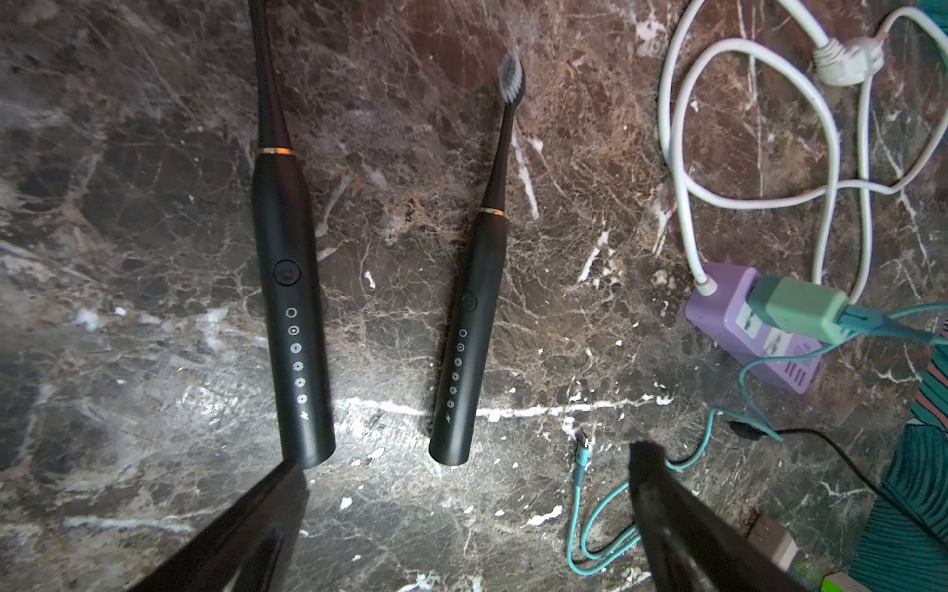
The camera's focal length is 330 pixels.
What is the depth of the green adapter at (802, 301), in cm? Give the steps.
True size ≈ 3.6 cm
Endpoints: (793, 333), (808, 282)
Size in the image = √((808 - 793)² + (333 - 282)²) = 53 px
Depth = focal length × true size / size in the image = 330 × 3.6 / 53 = 22.4 cm
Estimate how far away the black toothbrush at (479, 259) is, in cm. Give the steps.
True size ≈ 2.1 cm
Endpoints: (465, 257), (503, 264)
Size in the image = √((503 - 465)² + (264 - 257)²) = 39 px
Depth = focal length × true size / size in the image = 330 × 2.1 / 39 = 17.8 cm
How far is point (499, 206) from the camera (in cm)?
18.2
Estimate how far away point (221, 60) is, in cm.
14.2
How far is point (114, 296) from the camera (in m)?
0.14
